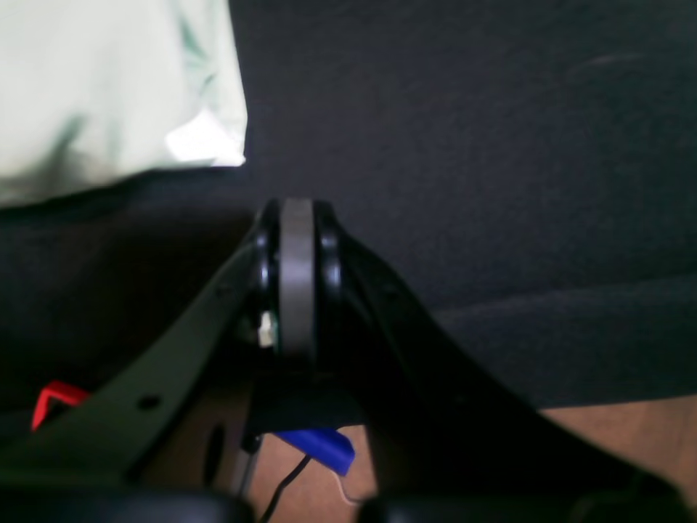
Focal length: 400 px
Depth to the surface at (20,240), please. 157 mm
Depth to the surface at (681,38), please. 149 mm
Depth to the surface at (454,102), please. 151 mm
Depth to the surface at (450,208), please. 161 mm
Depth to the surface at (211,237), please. 160 mm
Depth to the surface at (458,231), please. 163 mm
